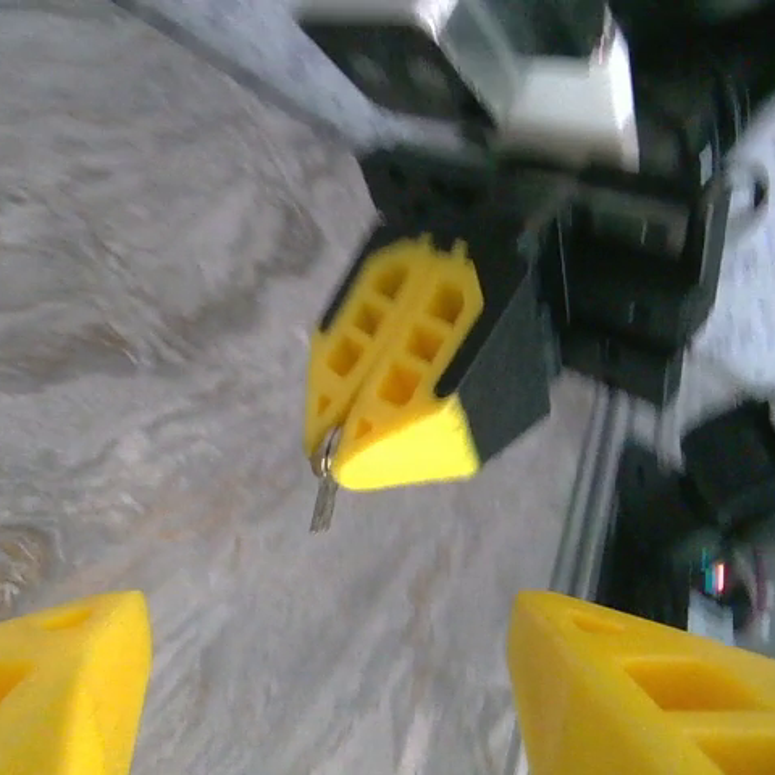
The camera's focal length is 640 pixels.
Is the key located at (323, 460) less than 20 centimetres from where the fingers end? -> yes
